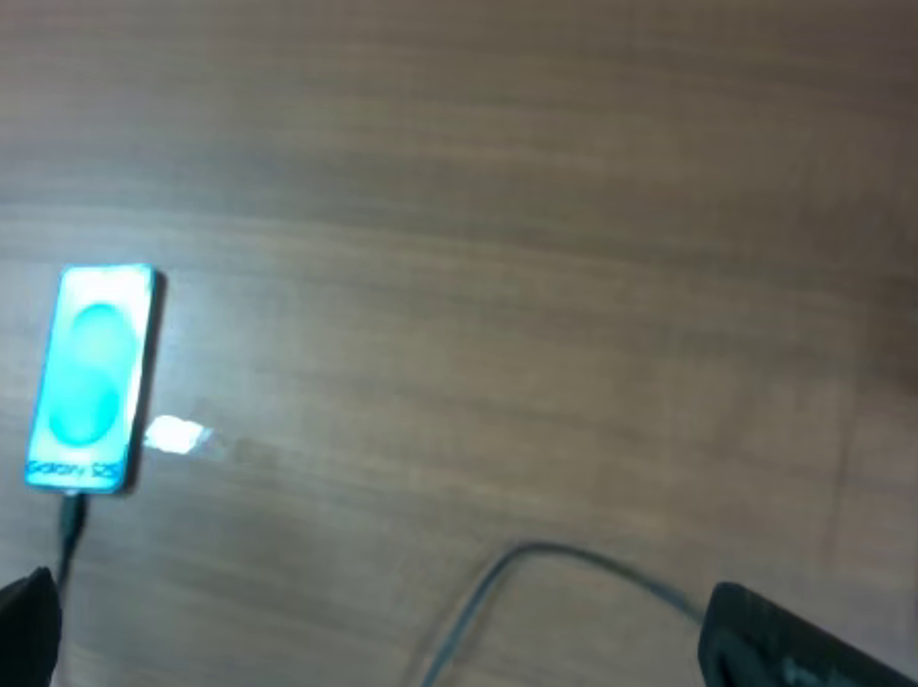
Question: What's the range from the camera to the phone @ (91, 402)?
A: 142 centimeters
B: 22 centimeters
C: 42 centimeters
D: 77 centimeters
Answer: C

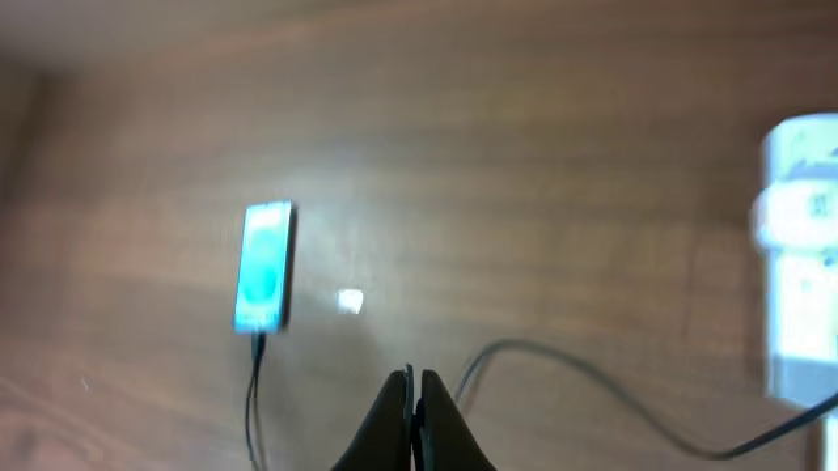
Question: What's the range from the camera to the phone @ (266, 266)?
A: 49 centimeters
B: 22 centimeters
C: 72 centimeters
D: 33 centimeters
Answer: A

